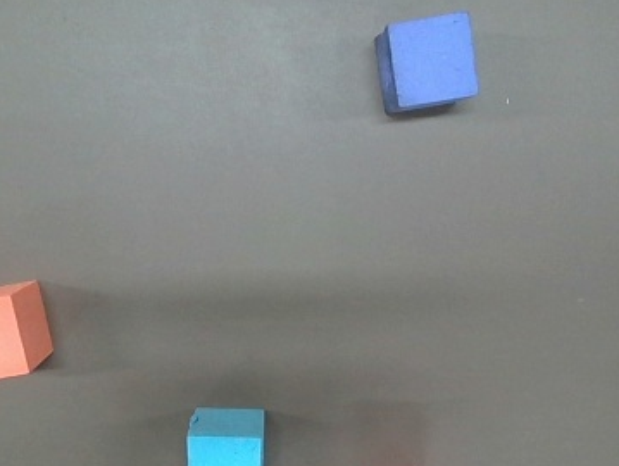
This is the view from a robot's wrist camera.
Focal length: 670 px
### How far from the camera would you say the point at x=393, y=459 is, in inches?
22.8 inches

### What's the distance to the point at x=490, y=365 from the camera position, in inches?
22.5 inches

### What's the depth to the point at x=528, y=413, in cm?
58.0 centimeters

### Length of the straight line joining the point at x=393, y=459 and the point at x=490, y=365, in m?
0.118 meters

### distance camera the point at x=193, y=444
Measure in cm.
50.0 centimeters

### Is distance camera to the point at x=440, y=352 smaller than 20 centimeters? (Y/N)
N

